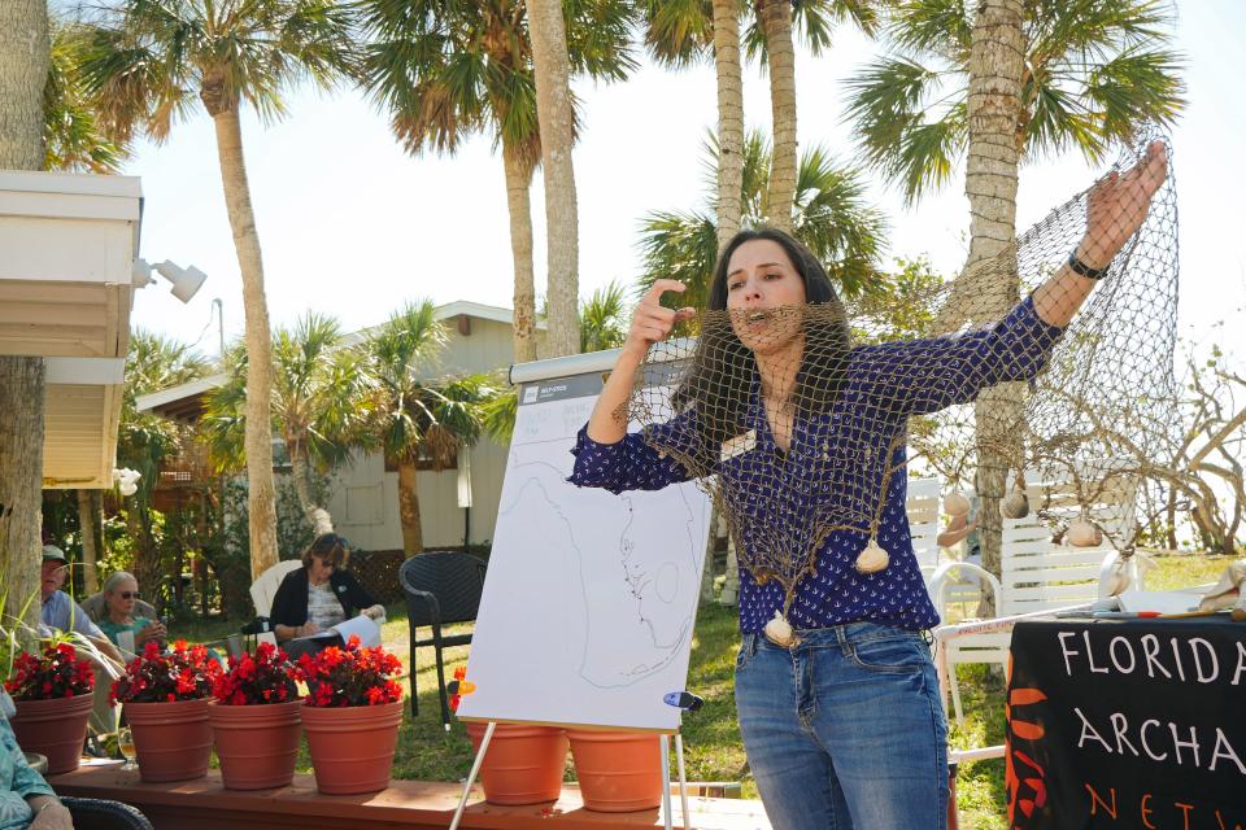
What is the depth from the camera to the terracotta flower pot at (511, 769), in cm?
394.7
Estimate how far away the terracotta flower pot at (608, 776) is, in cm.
376.6
